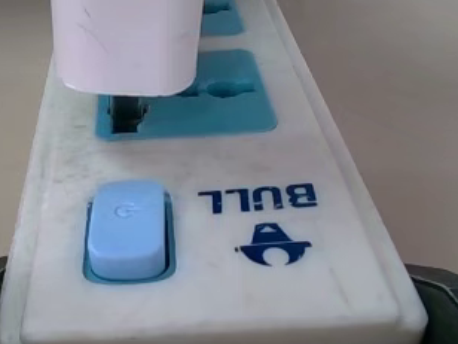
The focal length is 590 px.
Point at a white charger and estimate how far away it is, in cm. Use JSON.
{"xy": [195, 298], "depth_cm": 7.4}
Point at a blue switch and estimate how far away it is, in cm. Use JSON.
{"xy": [125, 241], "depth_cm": 7.7}
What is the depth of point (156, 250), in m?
0.076
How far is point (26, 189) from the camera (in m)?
0.092
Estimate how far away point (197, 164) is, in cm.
9.3
